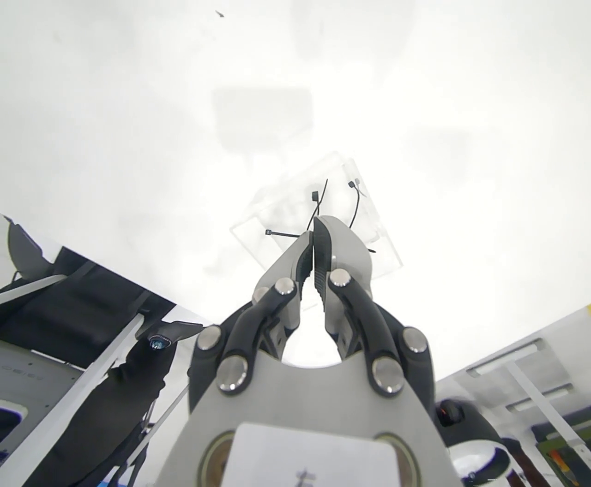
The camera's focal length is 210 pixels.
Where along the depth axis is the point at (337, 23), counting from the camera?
Approximately 5.0 in.
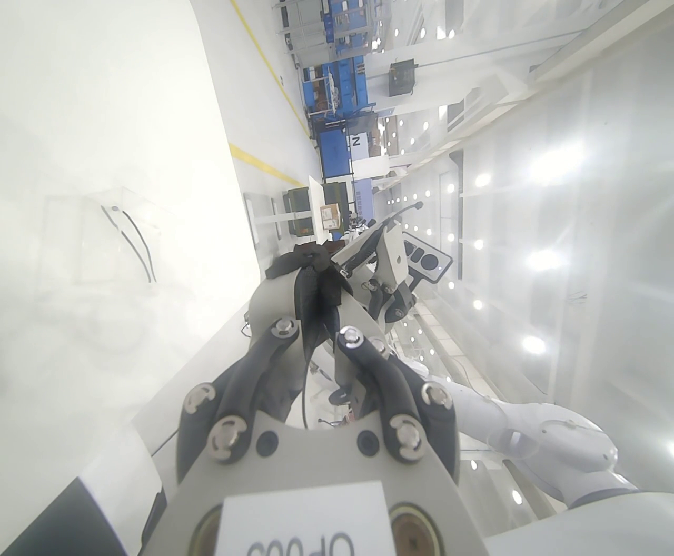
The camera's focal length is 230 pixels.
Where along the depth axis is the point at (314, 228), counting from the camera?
Approximately 77.6 in.
